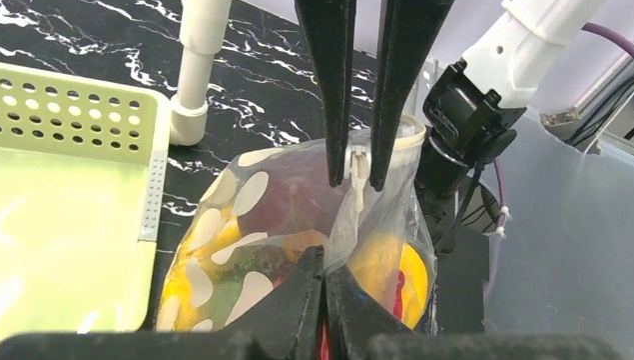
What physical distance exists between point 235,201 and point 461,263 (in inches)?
12.17

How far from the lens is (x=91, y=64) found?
18.66 inches

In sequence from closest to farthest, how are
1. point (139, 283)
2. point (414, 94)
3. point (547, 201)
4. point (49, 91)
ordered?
point (139, 283) < point (49, 91) < point (547, 201) < point (414, 94)

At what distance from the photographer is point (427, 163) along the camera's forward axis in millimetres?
471

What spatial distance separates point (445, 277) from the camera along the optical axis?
16.93 inches

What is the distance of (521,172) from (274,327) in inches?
23.55

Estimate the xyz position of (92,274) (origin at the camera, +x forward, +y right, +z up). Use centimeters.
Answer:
(32.4, -16.9, -7.1)

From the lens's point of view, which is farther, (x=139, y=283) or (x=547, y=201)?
(x=547, y=201)

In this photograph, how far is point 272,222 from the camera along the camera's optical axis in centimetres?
19.6

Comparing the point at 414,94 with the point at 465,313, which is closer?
the point at 465,313

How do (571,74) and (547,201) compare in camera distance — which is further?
(571,74)

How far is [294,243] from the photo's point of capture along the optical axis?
180 mm

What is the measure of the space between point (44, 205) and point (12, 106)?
8.0 cm

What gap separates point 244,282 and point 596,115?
69.6 centimetres

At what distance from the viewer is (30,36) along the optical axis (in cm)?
47.3

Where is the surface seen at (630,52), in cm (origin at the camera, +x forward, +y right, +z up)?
(33.5, 24.7, 10.0)

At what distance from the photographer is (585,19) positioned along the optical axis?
34.4 centimetres

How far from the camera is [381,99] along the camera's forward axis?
0.449ft

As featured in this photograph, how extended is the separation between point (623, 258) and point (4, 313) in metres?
0.664

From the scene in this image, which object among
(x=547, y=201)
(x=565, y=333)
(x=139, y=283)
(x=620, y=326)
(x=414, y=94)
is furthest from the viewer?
(x=414, y=94)

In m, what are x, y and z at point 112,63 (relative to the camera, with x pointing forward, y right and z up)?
(0.485, -0.223, 0.126)

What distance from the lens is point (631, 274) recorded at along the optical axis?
1.730 feet

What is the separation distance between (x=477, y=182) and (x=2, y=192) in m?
0.489
